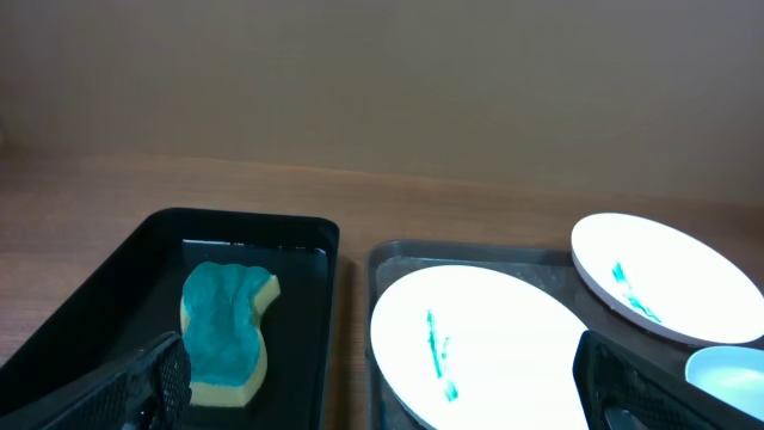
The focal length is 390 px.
Q1. I'm aiming for the tray seen at 117,312: left or right from here?
A1. left

Q2. does the tool need to go right to center on the sponge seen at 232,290
(yes/no)
A2. No

Q3. How far does the hand have to reach forward to get level with the sponge, in cm? Just the number.
A3. 17.9

